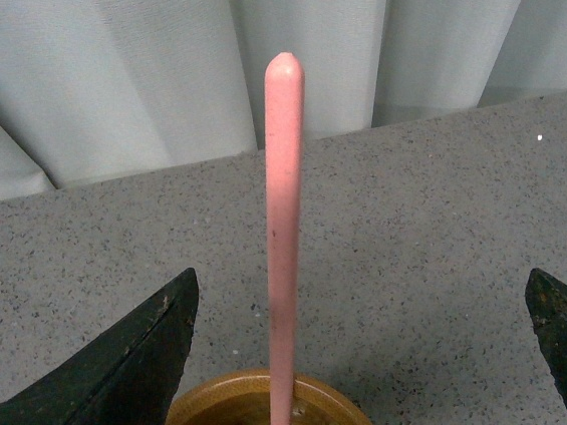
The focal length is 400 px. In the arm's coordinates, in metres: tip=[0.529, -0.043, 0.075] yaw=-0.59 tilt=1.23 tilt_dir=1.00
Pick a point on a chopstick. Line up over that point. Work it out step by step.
Chopstick: pixel (283, 226)
Spot straight below the gripper: (346, 416)
Offset right in the image ≈ -0.016 m
Offset up in the image ≈ 0.004 m
Image right, in the arm's axes = (cos(yaw), sin(yaw)) = (cos(-0.59), sin(-0.59)) = (0.831, -0.556)
Image up, in the arm's axes = (-sin(yaw), cos(yaw)) = (0.556, 0.831)
Move = offset right × image right + offset up × image up = -0.016 × (0.831, -0.556) + 0.004 × (0.556, 0.831) = (-0.011, 0.012) m
Target = tip + move = (0.529, -0.043) + (-0.011, 0.012) = (0.518, -0.031) m
Distance to move = √((-0.011)² + 0.012²) = 0.016 m
Lined up before the move (within 0.02 m)? 0.016 < 0.02, so yes
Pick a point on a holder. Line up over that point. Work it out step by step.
Holder: pixel (252, 404)
Spot straight below the gripper: (346, 416)
Offset right in the image ≈ -0.031 m
Offset up in the image ≈ -0.020 m, ignoring height (the point only appears above the landing spot because of the viewpoint)
Image right, in the arm's axes = (cos(yaw), sin(yaw)) = (cos(-0.59), sin(-0.59)) = (0.831, -0.556)
Image up, in the arm's axes = (-sin(yaw), cos(yaw)) = (0.556, 0.831)
Move = offset right × image right + offset up × image up = -0.031 × (0.831, -0.556) + (-0.020) × (0.556, 0.831) = (-0.037, 0.001) m
Target = tip + move = (0.529, -0.043) + (-0.037, 0.001) = (0.492, -0.042) m
Distance to move = √((-0.037)² + 0.001²) = 0.037 m
Lined up before the move (within 0.02 m)? 0.037 ≥ 0.02, so no
